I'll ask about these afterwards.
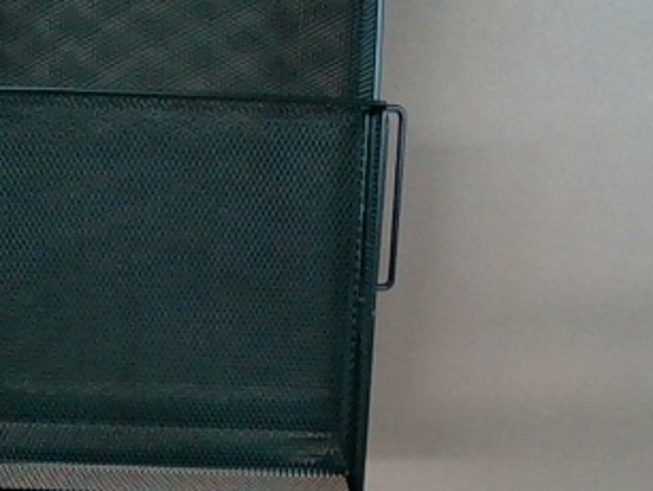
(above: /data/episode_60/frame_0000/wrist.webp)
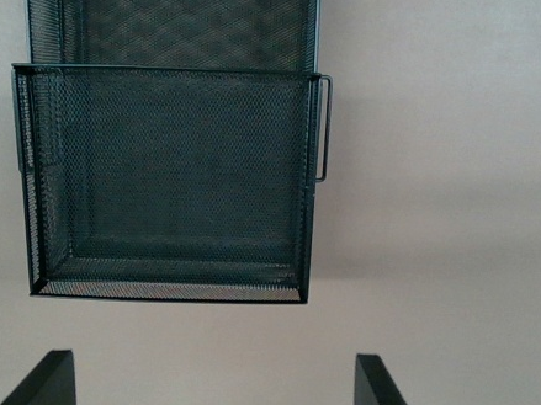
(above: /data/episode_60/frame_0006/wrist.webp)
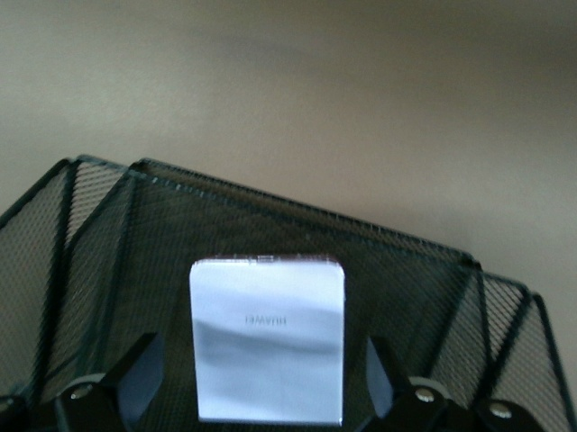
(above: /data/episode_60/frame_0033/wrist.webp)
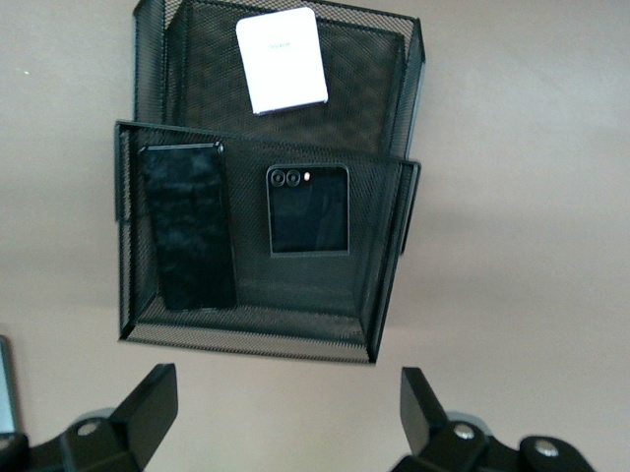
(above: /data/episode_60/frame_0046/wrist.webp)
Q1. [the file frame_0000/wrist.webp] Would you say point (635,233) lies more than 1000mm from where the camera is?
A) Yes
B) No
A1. B

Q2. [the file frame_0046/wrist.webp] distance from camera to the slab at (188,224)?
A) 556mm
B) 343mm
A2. B

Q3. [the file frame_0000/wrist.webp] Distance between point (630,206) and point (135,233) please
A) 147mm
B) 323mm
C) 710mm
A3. B

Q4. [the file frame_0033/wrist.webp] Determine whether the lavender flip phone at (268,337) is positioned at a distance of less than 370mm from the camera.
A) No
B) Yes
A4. B

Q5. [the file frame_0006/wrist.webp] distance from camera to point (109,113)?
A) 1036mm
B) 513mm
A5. B

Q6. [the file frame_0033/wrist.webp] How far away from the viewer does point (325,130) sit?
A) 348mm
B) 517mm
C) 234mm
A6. C

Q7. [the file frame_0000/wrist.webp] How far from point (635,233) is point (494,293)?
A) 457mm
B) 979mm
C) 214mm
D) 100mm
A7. D

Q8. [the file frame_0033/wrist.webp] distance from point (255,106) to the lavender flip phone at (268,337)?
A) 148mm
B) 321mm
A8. A

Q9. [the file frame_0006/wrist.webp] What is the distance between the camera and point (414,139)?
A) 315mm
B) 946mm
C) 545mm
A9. C

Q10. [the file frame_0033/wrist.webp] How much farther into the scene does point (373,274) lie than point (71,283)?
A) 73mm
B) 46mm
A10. B

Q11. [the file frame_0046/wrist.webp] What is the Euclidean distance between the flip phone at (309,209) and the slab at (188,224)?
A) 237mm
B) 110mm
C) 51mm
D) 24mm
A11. B

